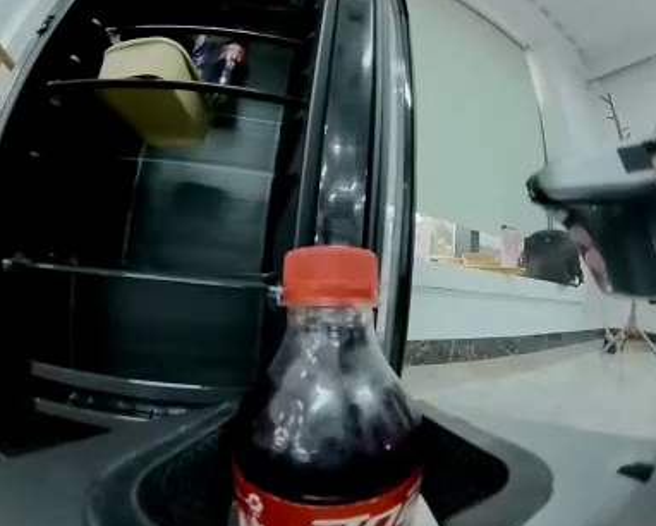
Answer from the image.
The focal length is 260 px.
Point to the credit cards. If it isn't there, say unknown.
unknown
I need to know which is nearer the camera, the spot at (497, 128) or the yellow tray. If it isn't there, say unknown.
The yellow tray is closer to the camera.
